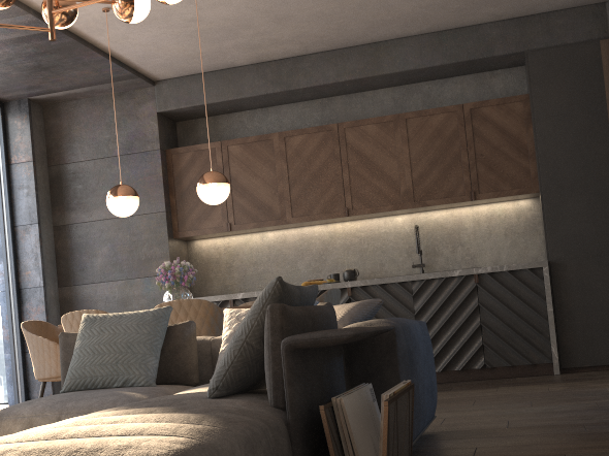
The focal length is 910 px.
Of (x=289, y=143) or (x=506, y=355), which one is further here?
(x=289, y=143)

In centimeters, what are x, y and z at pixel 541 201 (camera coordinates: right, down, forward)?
(200, -22, 782)

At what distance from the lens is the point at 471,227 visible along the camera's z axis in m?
8.42

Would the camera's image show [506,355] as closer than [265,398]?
No

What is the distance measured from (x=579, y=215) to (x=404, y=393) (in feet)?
16.5

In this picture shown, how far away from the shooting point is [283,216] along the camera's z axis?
848 cm

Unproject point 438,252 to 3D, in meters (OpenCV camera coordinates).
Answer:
(1.23, 0.23, 8.47)

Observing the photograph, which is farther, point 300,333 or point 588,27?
point 588,27

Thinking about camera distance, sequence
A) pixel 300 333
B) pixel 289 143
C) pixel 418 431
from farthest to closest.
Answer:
pixel 289 143, pixel 418 431, pixel 300 333

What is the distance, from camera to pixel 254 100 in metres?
8.67

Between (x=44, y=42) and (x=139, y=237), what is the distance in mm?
2173

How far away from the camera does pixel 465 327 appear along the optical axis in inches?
307

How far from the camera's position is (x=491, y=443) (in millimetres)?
4073

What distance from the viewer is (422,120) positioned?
825 centimetres

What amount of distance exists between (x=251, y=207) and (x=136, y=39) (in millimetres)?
1917

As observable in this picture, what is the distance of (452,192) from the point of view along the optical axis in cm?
814

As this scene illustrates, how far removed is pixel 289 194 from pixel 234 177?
563mm

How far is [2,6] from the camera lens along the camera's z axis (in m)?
4.78

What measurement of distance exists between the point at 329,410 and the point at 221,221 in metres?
5.84

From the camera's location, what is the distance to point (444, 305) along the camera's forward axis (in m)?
7.85

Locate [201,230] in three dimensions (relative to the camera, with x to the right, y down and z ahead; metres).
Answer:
(-0.98, 0.03, 8.66)

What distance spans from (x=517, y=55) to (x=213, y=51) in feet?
8.64

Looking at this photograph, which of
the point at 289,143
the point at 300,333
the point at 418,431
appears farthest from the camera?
the point at 289,143
